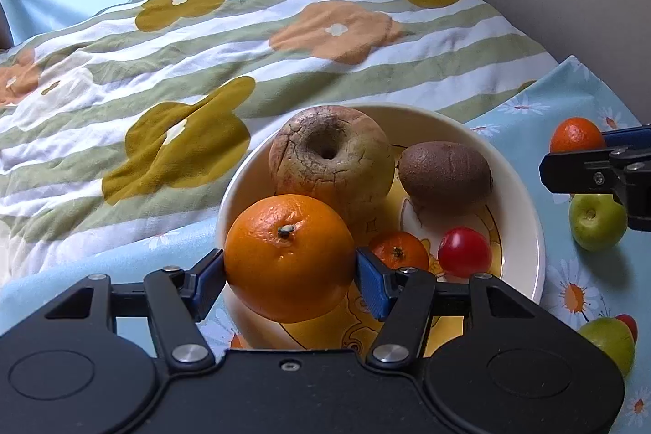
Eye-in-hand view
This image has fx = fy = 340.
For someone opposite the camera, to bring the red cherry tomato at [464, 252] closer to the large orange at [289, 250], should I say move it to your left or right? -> right
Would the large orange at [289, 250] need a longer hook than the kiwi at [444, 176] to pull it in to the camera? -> no
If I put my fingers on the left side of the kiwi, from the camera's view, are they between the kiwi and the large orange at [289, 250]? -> yes
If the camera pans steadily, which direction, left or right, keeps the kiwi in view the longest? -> right
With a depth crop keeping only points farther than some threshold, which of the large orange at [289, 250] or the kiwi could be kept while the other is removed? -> the kiwi
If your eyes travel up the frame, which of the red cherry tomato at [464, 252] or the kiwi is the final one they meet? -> the kiwi
